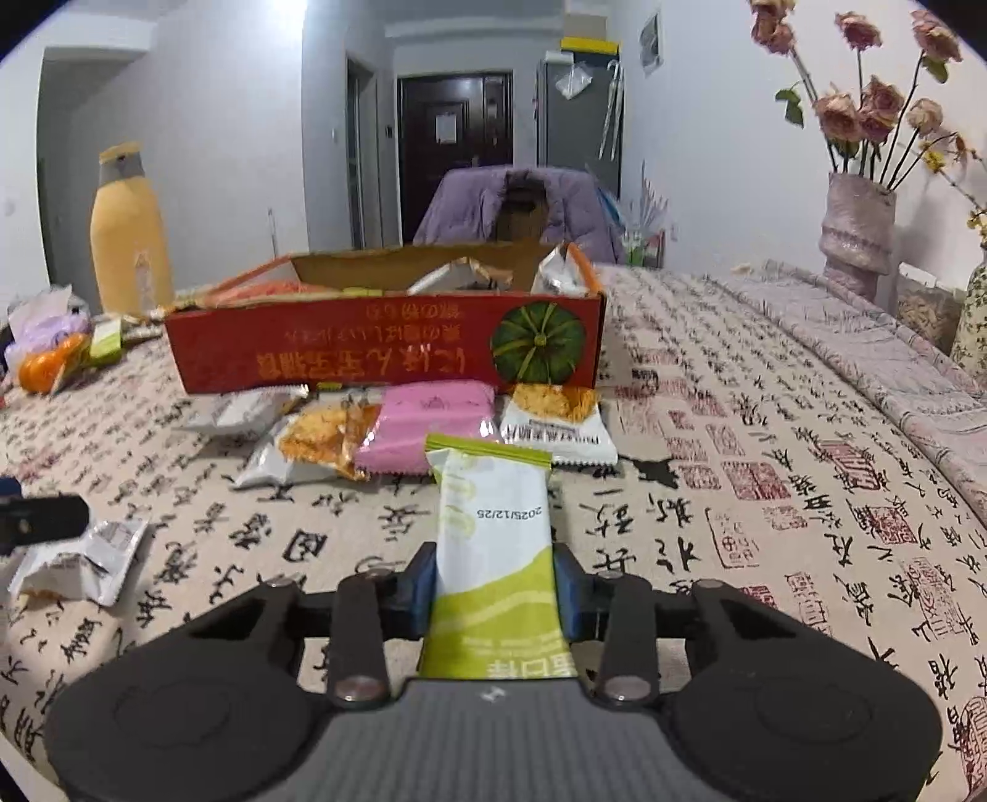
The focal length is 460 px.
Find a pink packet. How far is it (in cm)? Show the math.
Position in the image: (430, 408)
Edge pixels: (368, 432), (493, 423)
Size in pixels = sqrt((493 - 368)**2 + (432 - 423)**2) = 125 px
True size ~ 6.3 cm
Depth = focal length * true size / size in pixels = 460 * 6.3 / 125 = 23.2 cm
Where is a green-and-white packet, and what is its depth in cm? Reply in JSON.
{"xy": [495, 625], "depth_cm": 11.3}
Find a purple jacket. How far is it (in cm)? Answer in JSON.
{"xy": [464, 210], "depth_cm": 115.5}
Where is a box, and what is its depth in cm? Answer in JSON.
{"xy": [371, 335], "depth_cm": 27.8}
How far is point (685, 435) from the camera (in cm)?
25.8
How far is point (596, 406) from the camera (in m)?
0.256
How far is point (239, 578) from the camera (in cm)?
16.5
